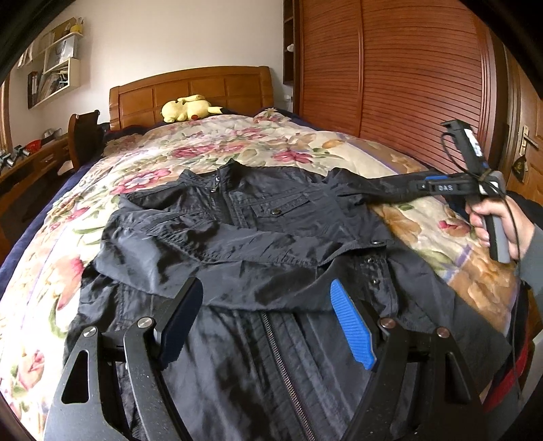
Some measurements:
Operator: So how far is the folded sleeve at (217, 251) from the spot at pixel (338, 367) (centimeters)? Roughly is fine. Say it as you would aloud.
Robot: Twenty-two centimetres.
Operator: am i right that the spot at pixel (270, 307) is further from camera than the folded sleeve at (217, 251)
True or false?
Robot: False.
Operator: Distance from camera: which is greater, the spot at pixel (229, 222) or the spot at pixel (331, 336)?
Robot: The spot at pixel (229, 222).
Operator: Can you estimate how far the spot at pixel (270, 307) is from the spot at pixel (240, 128) (centimeters)? Roughly is fine. Say it as you would aloud.
Robot: One hundred twenty-three centimetres.
Operator: Give me the range from the camera to the spot at pixel (147, 168). Use centimeters. Roughly is fine. Say it as you would aloud.
Robot: Sixty-eight centimetres.
